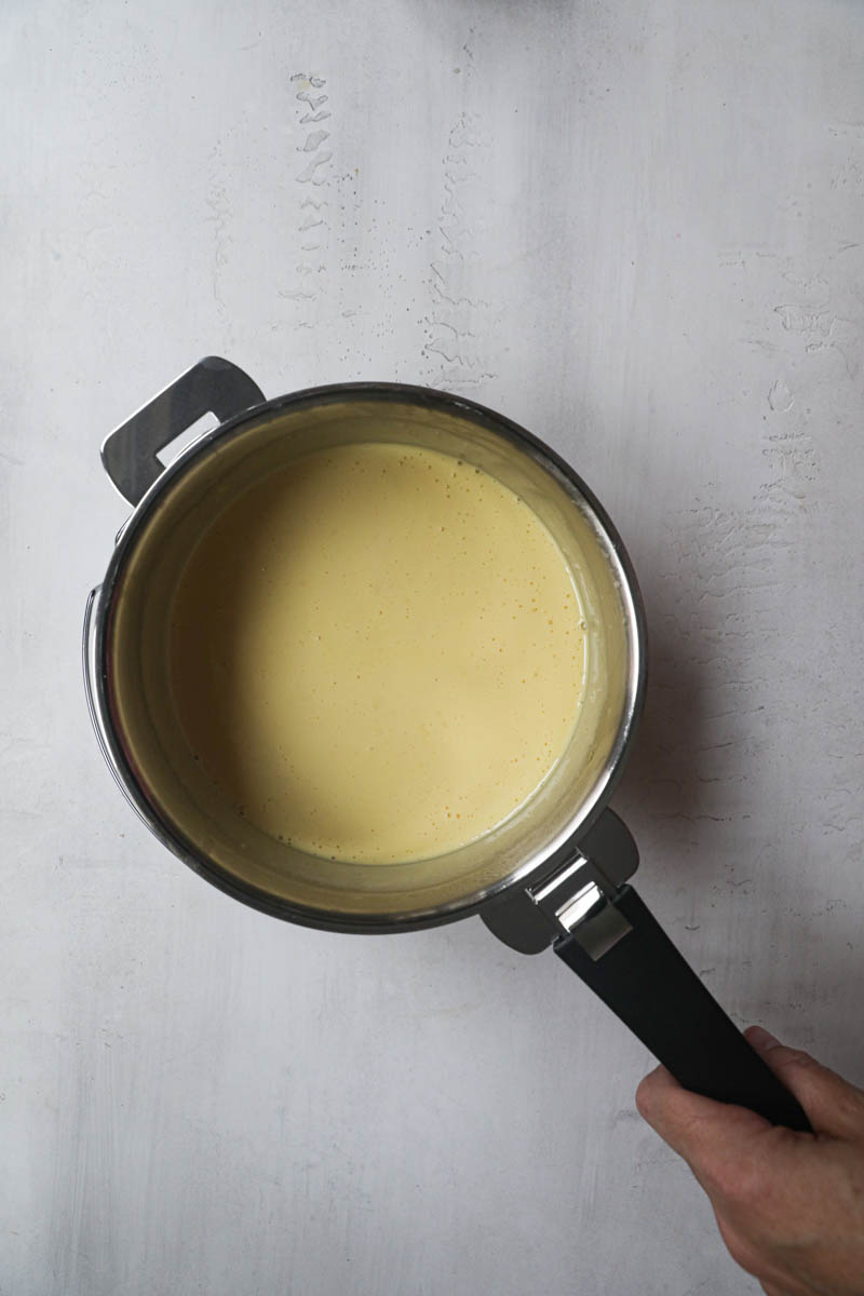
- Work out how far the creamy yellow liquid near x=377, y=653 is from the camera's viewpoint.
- The creamy yellow liquid near x=377, y=653 sits about 59.2 cm away.
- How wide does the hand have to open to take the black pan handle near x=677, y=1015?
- That'd be about 3.1 cm.
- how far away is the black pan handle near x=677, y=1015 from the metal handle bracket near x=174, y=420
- roughly 29.9 cm
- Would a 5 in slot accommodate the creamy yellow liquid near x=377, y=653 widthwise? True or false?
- false
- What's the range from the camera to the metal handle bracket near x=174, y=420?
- Approximately 54.9 cm.
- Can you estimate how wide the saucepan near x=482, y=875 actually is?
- 20.4 cm
